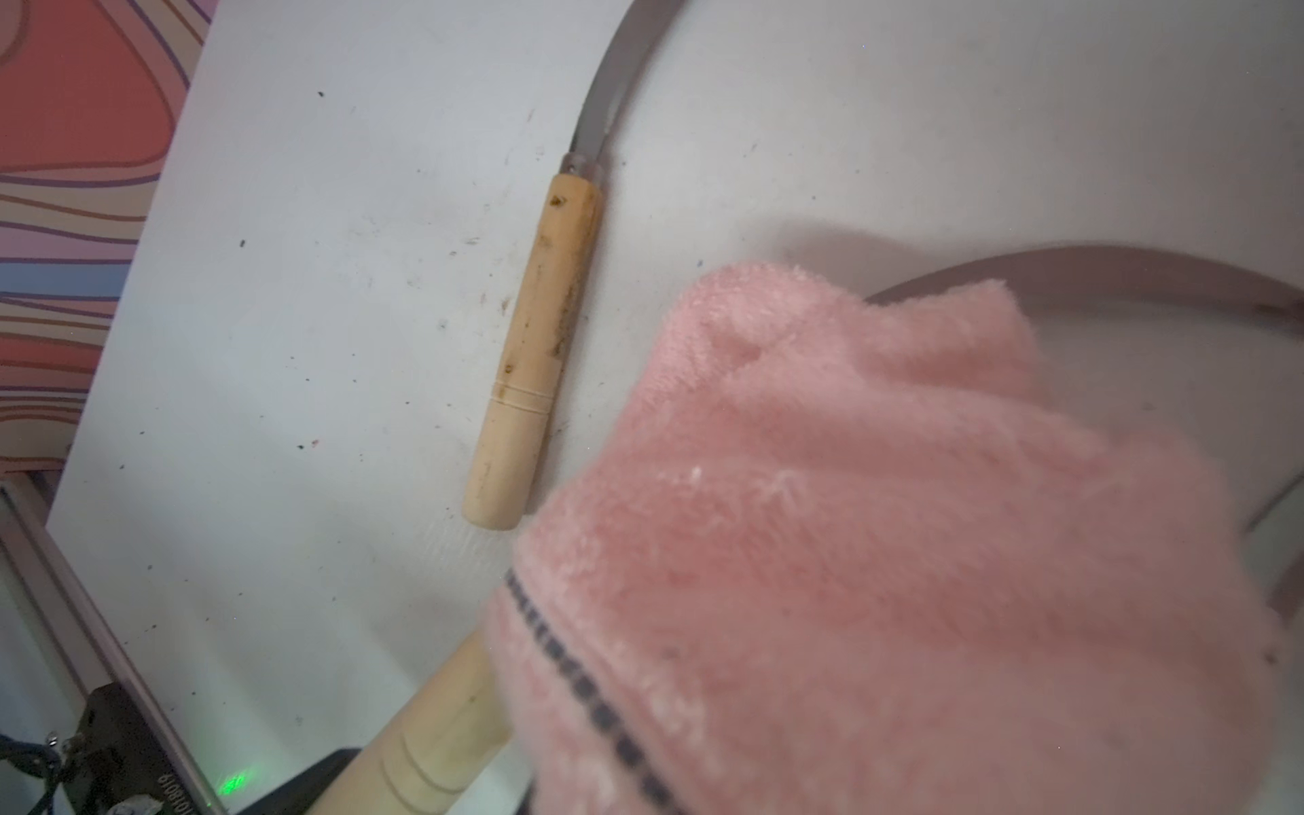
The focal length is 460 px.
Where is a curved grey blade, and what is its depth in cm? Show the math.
Location: (1095, 272)
Endpoints: (1087, 313), (1092, 245)
Size in pixels = √((1092 - 1087)² + (313 - 245)²) = 68 px
True size ≈ 1.8 cm
Distance from the camera = focal length × true size / size in pixels = 460 × 1.8 / 68 = 12.2 cm
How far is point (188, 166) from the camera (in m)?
0.306
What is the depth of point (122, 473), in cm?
31.1
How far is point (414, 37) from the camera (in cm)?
23.6
